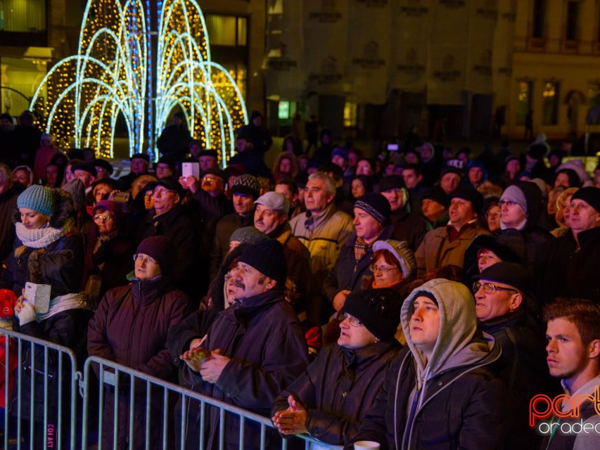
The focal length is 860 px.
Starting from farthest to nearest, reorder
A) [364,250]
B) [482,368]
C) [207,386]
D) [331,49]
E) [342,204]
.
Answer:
[331,49]
[342,204]
[364,250]
[207,386]
[482,368]

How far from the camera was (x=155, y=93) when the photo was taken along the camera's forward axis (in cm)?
1598

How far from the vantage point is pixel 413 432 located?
11.9 feet

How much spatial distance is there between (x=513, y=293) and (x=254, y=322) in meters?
1.44

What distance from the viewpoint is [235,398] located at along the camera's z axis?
14.6ft

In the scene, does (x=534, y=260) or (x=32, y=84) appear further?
(x=32, y=84)

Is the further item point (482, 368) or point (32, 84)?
point (32, 84)

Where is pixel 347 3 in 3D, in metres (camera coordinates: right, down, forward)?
(1.68, -7.75, 30.17)

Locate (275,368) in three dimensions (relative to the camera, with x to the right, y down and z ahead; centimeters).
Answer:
(-13, 75, 451)

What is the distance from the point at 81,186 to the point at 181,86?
467 inches

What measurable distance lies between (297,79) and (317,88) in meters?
0.77

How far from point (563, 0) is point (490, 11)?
14268mm

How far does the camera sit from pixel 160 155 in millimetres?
15157

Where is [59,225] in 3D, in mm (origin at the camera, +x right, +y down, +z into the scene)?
(-1773, 3, 6368)

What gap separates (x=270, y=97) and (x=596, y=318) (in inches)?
1067

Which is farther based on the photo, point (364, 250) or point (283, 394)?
point (364, 250)

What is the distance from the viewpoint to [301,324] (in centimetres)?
516

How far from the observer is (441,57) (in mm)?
32576

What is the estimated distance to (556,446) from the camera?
11.9ft

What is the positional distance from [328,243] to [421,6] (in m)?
25.9

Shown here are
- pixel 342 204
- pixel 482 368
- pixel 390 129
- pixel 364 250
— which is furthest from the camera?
pixel 390 129

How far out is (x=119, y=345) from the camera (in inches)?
208

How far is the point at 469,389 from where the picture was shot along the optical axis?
351 centimetres
